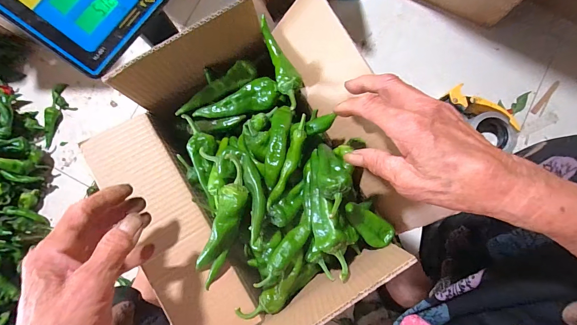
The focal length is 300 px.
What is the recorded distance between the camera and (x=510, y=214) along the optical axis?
0.203m

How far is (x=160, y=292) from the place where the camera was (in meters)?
0.335

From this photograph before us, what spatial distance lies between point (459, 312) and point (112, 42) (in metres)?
0.550

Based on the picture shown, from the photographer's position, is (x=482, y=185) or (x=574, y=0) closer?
(x=482, y=185)

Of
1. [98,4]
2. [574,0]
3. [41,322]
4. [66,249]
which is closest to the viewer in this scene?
[41,322]

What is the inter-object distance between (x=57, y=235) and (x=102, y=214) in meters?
0.036

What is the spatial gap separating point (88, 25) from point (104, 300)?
13.30 inches

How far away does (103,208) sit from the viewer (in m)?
0.260

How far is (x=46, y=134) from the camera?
68.2 centimetres

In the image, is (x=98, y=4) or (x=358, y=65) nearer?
(x=358, y=65)

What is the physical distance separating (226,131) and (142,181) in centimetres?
11.4

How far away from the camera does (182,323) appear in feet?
1.087

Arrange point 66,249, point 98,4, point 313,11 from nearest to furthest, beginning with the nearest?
point 66,249, point 313,11, point 98,4

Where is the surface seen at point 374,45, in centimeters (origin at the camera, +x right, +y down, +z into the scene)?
(20.5, -27.8, 71.4)

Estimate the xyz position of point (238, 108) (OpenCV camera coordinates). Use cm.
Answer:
(-6.1, -6.5, 36.5)

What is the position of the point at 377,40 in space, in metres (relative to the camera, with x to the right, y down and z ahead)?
(0.212, -0.291, 0.717)

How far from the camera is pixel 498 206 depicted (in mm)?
202

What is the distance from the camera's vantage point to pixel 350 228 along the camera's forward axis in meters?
0.329

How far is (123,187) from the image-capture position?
0.274m

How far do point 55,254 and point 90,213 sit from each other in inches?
1.59

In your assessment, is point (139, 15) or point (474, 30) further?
point (474, 30)

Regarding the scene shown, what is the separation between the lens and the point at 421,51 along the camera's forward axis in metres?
0.707

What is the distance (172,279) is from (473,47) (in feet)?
2.586
